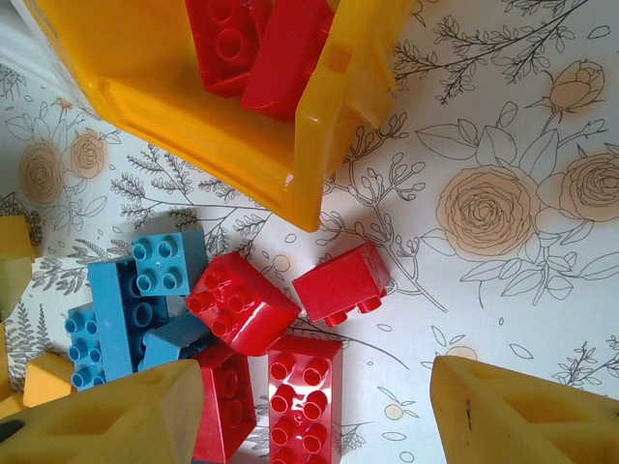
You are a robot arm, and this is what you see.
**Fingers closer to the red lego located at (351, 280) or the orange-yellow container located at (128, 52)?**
the red lego

